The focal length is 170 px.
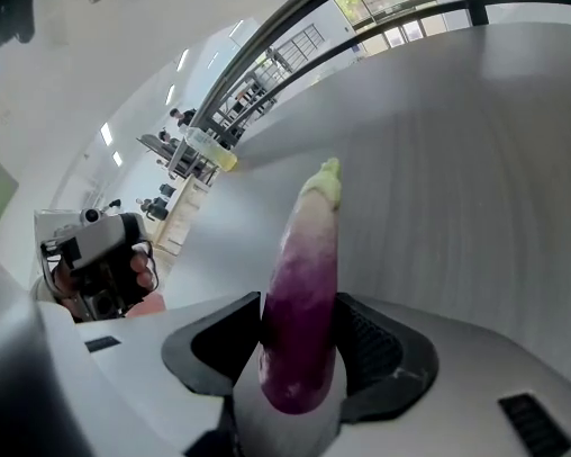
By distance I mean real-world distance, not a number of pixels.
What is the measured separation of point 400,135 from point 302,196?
0.165m

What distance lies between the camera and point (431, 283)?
96 mm

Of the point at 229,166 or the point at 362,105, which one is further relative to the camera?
the point at 229,166

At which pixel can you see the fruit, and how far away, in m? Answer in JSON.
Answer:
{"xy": [299, 340], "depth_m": 0.083}

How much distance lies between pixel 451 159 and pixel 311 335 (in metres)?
0.188

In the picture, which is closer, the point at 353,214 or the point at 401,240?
the point at 401,240

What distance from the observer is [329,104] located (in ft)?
0.987

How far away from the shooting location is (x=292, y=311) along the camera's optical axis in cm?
8.7

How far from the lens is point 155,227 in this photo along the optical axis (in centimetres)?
165.3

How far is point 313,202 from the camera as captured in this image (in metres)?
0.102

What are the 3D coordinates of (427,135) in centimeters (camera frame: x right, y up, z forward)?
(15.7, 10.0, 13.3)

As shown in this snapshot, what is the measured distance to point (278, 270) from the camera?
0.096 metres

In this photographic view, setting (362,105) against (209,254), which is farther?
(209,254)

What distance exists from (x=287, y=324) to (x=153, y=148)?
3.263m

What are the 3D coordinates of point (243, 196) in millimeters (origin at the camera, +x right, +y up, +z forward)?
(-99, 74, 388)

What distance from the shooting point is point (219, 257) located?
0.343m

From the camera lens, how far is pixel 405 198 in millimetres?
134

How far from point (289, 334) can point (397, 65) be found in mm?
445
